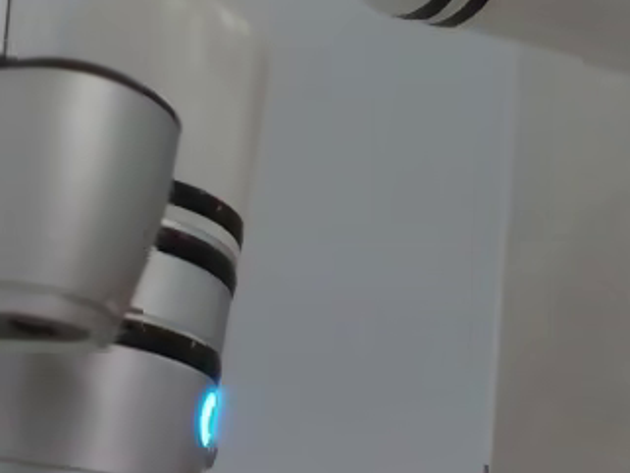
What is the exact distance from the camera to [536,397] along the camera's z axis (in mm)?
1873

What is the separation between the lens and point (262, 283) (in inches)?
35.63

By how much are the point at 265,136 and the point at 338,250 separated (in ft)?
0.340

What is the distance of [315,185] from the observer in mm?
907

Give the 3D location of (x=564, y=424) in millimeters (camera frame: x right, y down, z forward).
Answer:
(387, 293, 1873)

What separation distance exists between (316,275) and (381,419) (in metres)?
0.117

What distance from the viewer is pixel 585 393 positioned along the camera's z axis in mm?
1876

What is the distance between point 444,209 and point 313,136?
0.114m

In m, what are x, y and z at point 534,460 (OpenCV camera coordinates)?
(0.341, 0.347, 1.871)

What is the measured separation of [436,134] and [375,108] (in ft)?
0.165

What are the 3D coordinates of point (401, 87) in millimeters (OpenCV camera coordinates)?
(66, -114, 907)

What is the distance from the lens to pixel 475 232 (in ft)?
2.957

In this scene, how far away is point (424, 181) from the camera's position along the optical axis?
0.903m

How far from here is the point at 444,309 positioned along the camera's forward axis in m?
0.897

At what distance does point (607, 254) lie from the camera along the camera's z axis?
1.890m

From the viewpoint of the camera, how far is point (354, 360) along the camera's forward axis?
89.7 centimetres
